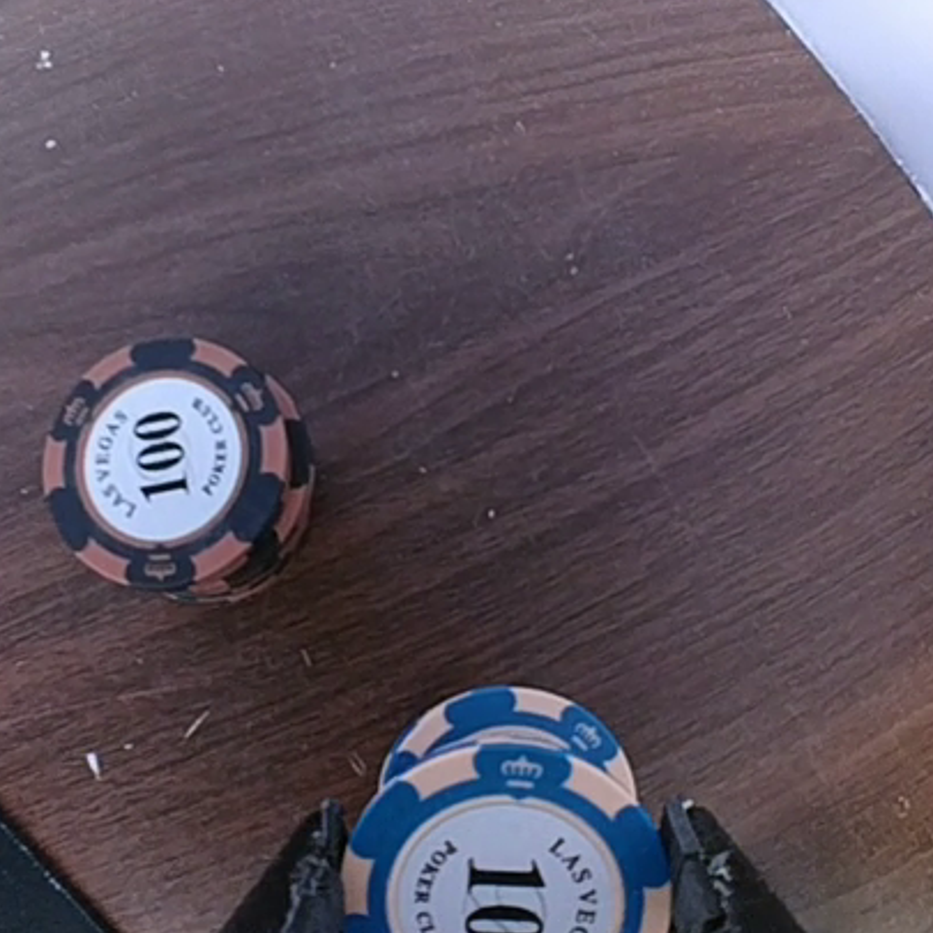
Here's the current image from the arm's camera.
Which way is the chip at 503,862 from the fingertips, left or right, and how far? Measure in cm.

left by 0.1

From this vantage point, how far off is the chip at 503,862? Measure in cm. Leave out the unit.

8.1

